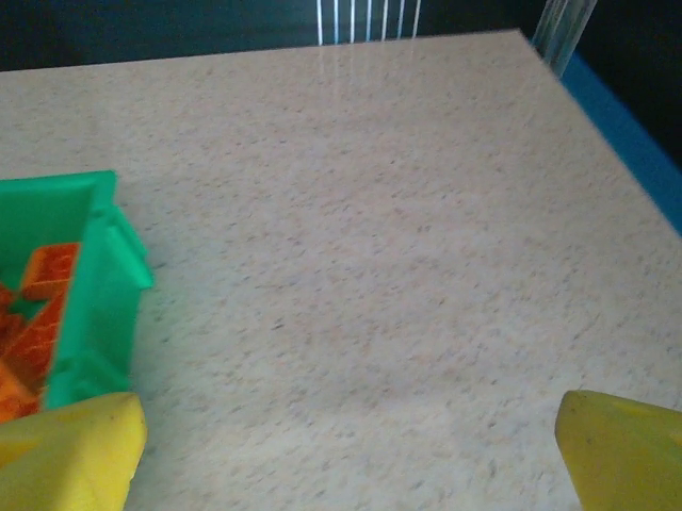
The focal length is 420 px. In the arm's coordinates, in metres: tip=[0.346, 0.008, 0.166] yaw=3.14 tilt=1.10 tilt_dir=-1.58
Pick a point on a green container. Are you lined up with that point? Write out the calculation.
Green container: at (50, 210)
Where the gripper would land if it went straight down: (342, 503)
Gap right in the picture ≈ -0.180 m
Gap up in the picture ≈ 0.150 m
Picture right, in the arm's axes = (cos(yaw), sin(yaw)) = (cos(3.14), sin(3.14)) = (-1.000, 0.002)
Picture up, in the arm's axes = (-sin(yaw), cos(yaw)) = (-0.002, -1.000)
Move = gap right × picture right + gap up × picture up = -0.180 × (-1.000, 0.002) + 0.150 × (-0.002, -1.000) = (0.180, -0.150) m
Goal = tip + move = (0.346, 0.008) + (0.180, -0.150) = (0.526, -0.142) m
Distance to move = √(0.180² + (-0.150)²) = 0.234 m
Lined up (within 0.02 m)? 0.234 ≥ 0.02, so no
